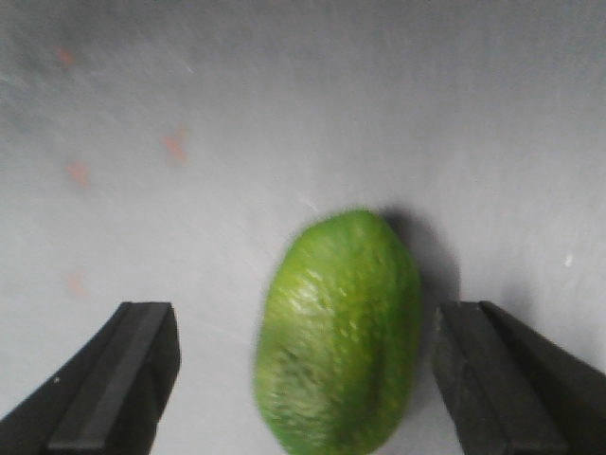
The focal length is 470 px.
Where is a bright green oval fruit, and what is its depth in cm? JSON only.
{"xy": [339, 336], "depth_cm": 13.4}
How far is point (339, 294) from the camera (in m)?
0.14
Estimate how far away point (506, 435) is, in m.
0.07
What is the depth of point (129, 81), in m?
0.22
